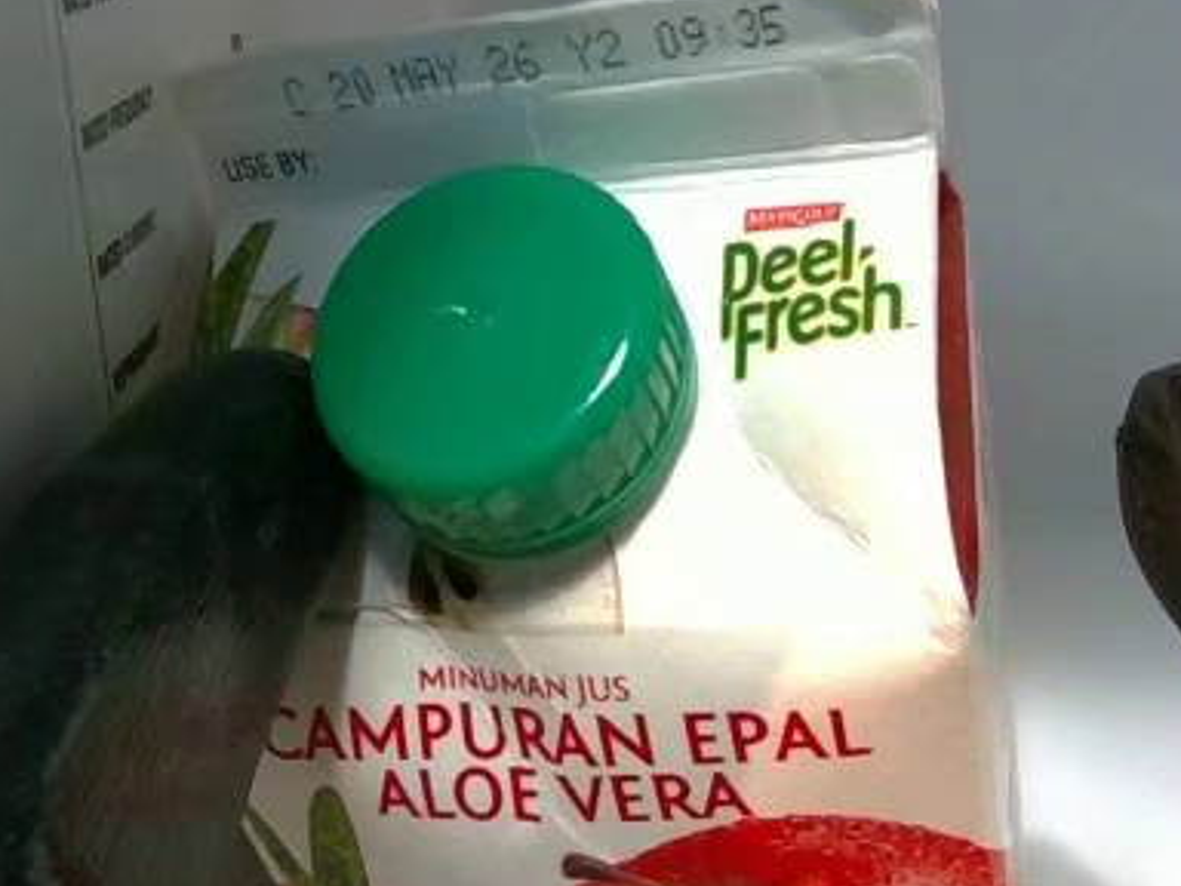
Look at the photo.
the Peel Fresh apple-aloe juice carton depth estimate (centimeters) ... 9
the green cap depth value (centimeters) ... 8
